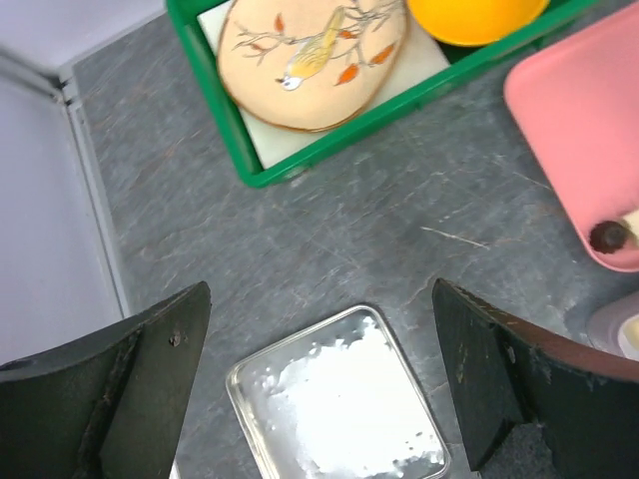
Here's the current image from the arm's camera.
(1) Who's farther from the camera here, point (11,214) or point (178,392)?
Solution: point (11,214)
(2) What is the distance between the camera and point (546,270)? I need it in centimetres. Roughly is fine. Leave out the unit.
Solution: 37
(3) What distance is point (359,255) from the camera at? I need it in centimetres. Roughly is fine. Leave out the unit.
Solution: 41
(4) How far does point (607,17) lie from the point of view of this shot? I need it in centimetres. Roughly is fine. Leave out the unit.
Solution: 37
(5) Find the real distance, not the image one, between point (189,424) and point (359,255). I need it in centimetres. Roughly is fine. Leave out the unit.
Solution: 27
(6) Depth ordering question: point (189,424) in front of point (619,171) relative to the camera? (yes/no)
Solution: No.
